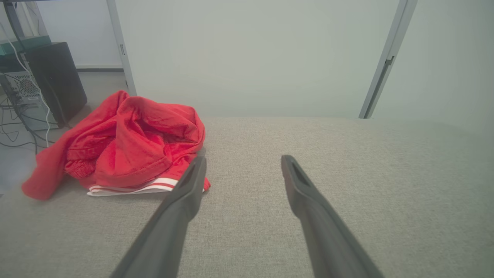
Does the left half of the photo contain less or more of the computer tower @ (47, 60) than the right half?
=> More
Does the computer tower @ (47, 60) fall inside the right half of the frame?
=> No
If you stood in front of the camera looking at it, would the garment @ (129, 149) be on your right?
=> Yes
